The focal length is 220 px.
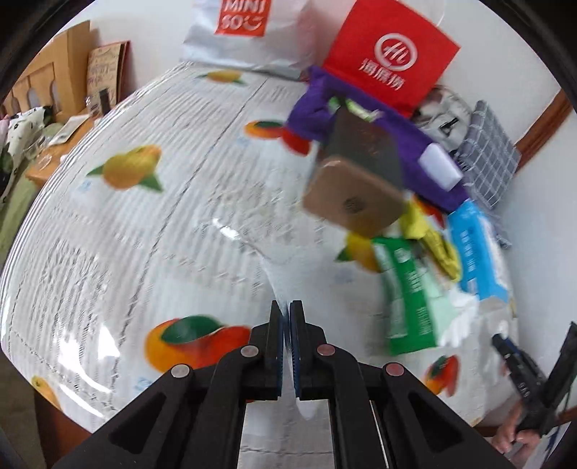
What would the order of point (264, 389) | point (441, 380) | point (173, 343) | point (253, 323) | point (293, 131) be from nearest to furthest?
point (264, 389) < point (173, 343) < point (253, 323) < point (441, 380) < point (293, 131)

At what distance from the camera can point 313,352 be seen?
78mm

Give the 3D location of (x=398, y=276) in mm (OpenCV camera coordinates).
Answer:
(105, 24, 187)

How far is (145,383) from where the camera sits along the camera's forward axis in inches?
4.02

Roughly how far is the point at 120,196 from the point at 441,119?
2.020 ft

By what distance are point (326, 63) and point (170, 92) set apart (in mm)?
308

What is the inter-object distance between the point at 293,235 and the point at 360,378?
13.6 cm

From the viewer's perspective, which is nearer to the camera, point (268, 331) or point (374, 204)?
point (268, 331)

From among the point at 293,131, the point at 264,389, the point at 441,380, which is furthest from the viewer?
the point at 293,131

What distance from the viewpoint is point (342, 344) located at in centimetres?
15.6

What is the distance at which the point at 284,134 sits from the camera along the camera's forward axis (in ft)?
0.79

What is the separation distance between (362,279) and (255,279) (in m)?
0.10

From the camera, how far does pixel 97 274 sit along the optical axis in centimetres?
11.8

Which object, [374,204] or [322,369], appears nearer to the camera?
[322,369]

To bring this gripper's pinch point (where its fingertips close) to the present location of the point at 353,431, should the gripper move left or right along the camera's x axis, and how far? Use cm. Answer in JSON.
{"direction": "right", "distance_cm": 1.8}

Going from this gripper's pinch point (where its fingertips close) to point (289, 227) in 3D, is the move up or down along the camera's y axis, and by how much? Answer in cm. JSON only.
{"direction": "up", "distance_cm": 5.4}

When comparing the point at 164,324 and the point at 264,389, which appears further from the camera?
the point at 164,324

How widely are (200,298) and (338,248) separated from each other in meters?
0.12

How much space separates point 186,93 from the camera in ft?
0.76

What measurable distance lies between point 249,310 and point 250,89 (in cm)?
31.8

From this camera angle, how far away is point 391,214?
0.17m

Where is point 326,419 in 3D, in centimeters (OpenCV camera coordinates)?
(3.0, 12.4, 12.7)

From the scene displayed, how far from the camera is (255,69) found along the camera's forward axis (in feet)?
0.97

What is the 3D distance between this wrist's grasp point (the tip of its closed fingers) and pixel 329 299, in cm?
5.2

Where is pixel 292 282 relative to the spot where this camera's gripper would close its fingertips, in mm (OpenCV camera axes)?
(6, -11, 35)

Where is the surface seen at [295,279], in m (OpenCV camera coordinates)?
(0.008, 0.022, 0.168)

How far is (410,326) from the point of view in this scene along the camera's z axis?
0.16 m
